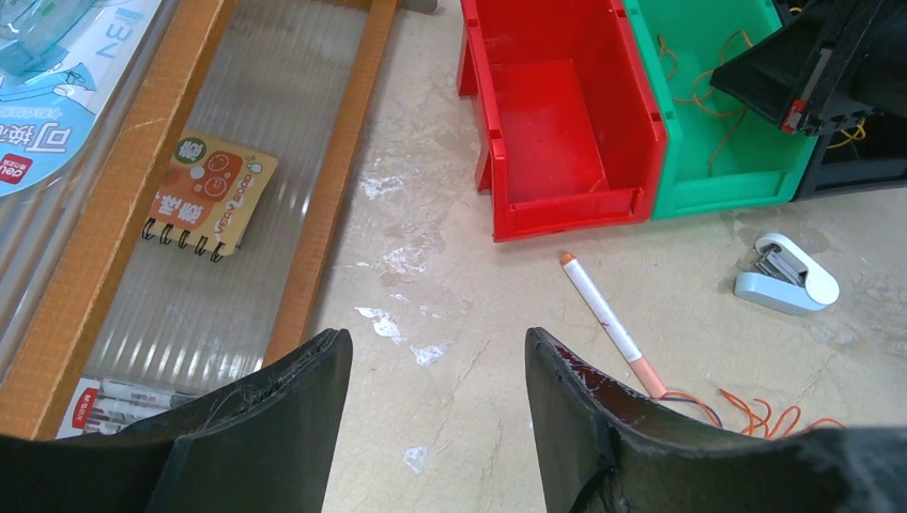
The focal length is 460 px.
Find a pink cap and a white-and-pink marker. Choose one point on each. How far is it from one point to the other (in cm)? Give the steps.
Pink cap: pixel (644, 371), depth ≈ 33.3 cm
White-and-pink marker: pixel (599, 307), depth ≈ 34.4 cm
Offset in the image plane ≈ 5.4 cm
Depth offset = 34.4 - 33.3 = 1.1 cm
Distance = √(offset in the image plane² + depth offset²) = √(5.4² + 1.1²) = 5.5 cm
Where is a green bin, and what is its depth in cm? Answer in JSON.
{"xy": [754, 173], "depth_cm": 34.5}
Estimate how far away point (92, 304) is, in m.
0.168
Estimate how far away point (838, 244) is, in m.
0.386
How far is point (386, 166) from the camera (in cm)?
36.9
